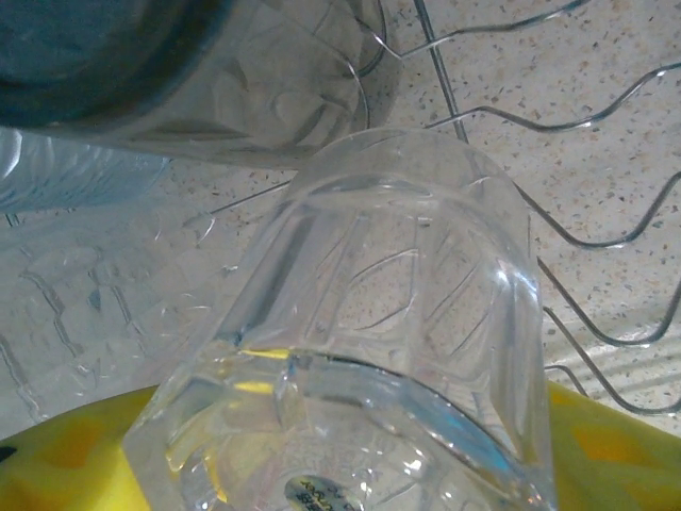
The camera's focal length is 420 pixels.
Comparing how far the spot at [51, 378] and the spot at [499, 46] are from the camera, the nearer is the spot at [499, 46].
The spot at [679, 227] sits 19.5 cm from the camera.
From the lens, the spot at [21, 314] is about 25.8 cm away.
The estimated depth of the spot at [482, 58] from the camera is 19.1 cm.
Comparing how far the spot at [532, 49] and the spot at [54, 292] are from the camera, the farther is the spot at [54, 292].
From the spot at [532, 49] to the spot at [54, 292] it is 29.4 cm.
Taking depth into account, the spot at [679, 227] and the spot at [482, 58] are 12.3 cm apart.
